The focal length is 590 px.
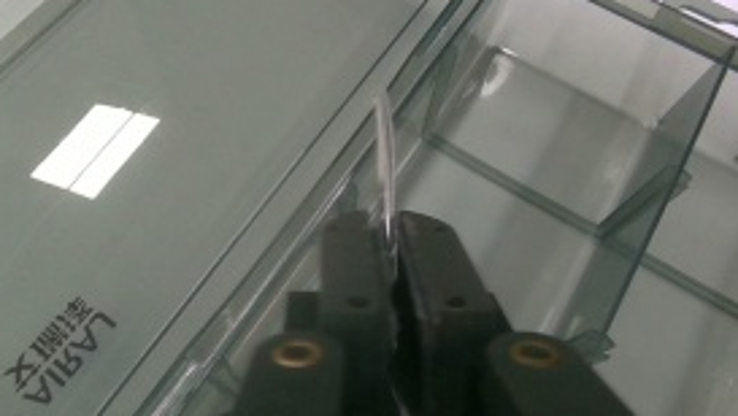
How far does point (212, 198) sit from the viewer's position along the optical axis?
175mm

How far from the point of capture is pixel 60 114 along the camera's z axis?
0.18 m

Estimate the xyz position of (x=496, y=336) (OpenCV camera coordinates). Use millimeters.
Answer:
(16, 17, 77)

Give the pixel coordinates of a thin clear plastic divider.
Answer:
[379,155]

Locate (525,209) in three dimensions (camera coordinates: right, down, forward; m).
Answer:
(0.047, 0.001, 0.183)

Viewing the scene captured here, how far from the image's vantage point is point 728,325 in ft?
0.57

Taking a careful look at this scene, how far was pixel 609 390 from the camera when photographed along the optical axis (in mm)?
65

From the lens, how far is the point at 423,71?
0.15 meters

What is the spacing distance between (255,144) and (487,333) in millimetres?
125

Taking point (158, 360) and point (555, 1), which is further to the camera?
point (555, 1)

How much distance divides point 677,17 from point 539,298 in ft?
0.28

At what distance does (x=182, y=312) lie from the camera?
160 millimetres

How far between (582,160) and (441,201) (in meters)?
0.05

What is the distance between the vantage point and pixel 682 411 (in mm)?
162

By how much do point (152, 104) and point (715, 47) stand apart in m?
0.17

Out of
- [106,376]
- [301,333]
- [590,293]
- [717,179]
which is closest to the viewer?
[301,333]

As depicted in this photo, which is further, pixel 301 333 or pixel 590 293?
pixel 590 293

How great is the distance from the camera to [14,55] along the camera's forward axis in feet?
0.62
